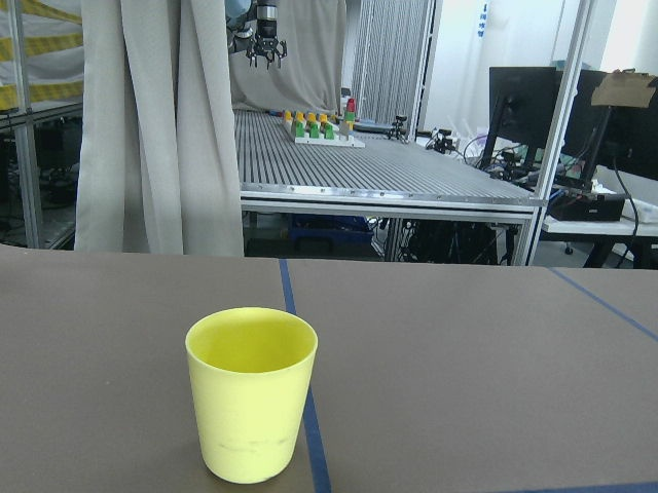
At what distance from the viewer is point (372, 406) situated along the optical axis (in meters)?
0.370

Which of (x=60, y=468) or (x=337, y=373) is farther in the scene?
(x=337, y=373)

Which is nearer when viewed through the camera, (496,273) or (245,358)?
(245,358)

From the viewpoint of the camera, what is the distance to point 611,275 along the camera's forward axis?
0.711 metres

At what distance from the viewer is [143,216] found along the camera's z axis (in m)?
1.145

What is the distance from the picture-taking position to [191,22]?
1009mm

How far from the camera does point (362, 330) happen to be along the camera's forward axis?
0.484 m

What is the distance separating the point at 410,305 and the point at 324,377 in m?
0.183

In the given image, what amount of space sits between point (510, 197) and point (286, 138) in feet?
3.624

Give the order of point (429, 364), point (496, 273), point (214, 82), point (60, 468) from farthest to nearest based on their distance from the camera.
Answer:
point (214, 82), point (496, 273), point (429, 364), point (60, 468)

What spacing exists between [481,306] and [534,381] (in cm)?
14.9

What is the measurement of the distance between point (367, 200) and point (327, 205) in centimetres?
10.7

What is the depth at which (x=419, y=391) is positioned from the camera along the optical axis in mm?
394

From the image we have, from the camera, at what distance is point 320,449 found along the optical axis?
1.055ft

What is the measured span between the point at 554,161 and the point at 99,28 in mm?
1162

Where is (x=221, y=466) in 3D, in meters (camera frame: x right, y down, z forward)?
(-0.063, 0.128, 0.281)

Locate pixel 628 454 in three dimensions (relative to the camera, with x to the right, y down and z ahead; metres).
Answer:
(0.217, 0.149, 0.345)

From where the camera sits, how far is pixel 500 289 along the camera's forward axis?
2.037 ft

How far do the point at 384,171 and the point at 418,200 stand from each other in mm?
305

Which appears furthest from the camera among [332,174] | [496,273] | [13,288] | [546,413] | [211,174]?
[332,174]

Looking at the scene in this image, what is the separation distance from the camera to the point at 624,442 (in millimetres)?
358

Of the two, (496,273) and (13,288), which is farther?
(496,273)

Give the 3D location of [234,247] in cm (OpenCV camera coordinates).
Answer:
(-23.1, -0.6, 117.0)
